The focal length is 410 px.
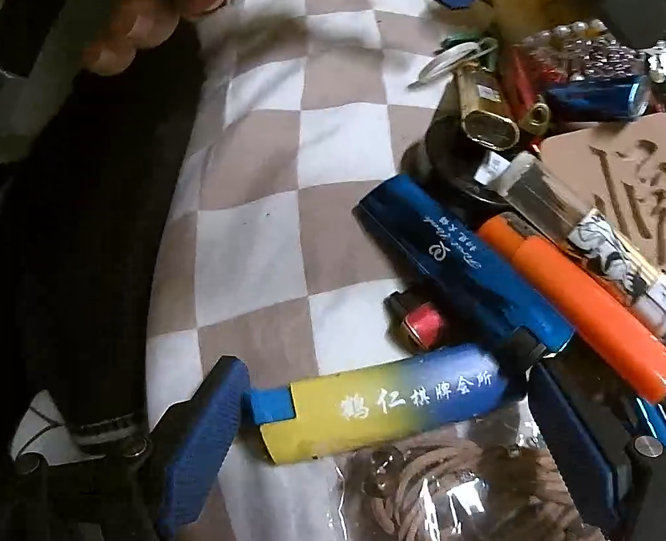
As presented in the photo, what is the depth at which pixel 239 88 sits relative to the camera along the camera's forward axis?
16.7cm

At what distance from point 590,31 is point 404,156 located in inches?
4.45

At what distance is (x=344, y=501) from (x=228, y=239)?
90mm

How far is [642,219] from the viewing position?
113mm

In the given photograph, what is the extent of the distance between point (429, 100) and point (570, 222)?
0.293 ft

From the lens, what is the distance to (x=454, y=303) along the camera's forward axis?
11.9 centimetres

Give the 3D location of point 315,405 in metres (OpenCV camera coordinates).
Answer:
(-0.005, 0.036, 0.107)

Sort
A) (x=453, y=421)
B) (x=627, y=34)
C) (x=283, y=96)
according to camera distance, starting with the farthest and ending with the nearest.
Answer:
1. (x=283, y=96)
2. (x=453, y=421)
3. (x=627, y=34)

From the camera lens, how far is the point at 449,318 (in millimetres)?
121

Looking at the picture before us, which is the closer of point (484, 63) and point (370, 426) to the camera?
point (370, 426)

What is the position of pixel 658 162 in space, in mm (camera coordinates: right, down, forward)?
(118, -39, 112)

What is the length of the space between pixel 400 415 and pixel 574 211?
3.36 inches

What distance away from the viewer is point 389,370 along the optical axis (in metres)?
0.112

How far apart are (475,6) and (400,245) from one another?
0.659 feet

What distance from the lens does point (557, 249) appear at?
0.118m

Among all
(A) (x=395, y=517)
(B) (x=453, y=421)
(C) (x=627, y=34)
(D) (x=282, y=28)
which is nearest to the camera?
(C) (x=627, y=34)

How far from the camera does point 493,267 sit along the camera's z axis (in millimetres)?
117

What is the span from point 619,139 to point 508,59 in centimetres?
8.0

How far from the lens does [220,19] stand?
0.652 feet

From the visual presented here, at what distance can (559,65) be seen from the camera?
0.510 ft

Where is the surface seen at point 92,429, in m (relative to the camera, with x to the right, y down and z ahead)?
(-0.129, 0.083, 0.177)

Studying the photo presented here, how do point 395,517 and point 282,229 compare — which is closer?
point 395,517

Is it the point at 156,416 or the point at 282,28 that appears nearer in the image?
the point at 156,416
